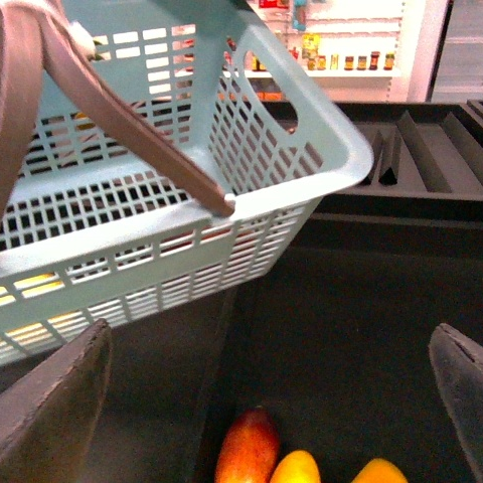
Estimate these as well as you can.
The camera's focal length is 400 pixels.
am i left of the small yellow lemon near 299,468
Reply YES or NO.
YES
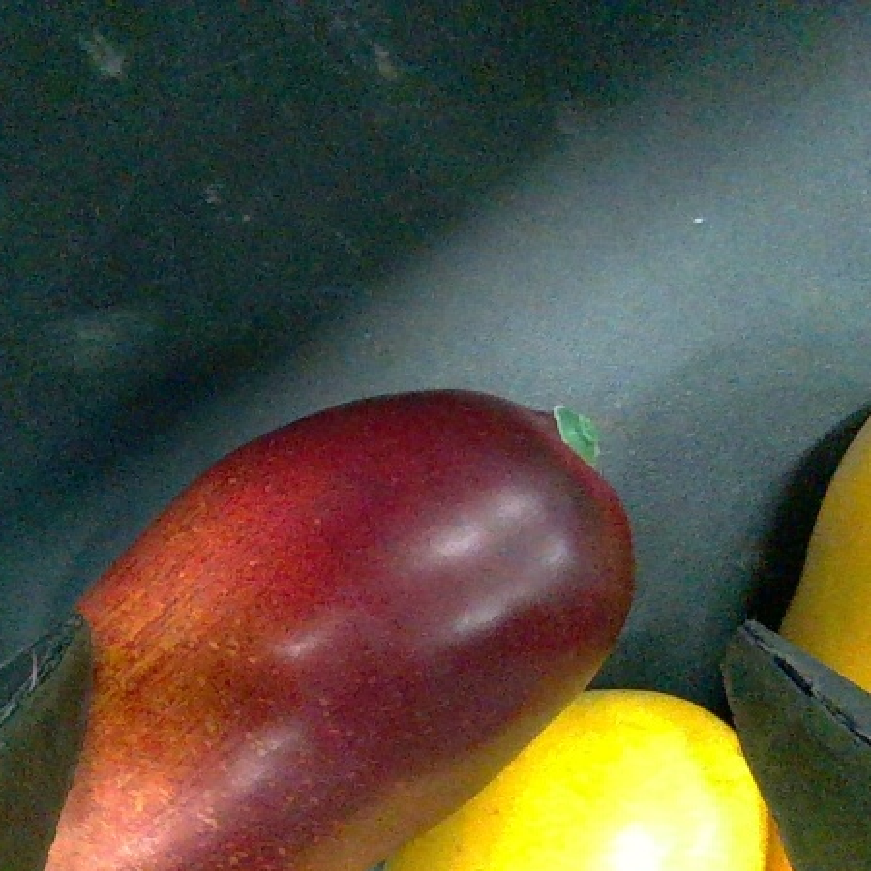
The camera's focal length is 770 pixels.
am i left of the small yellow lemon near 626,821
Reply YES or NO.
YES
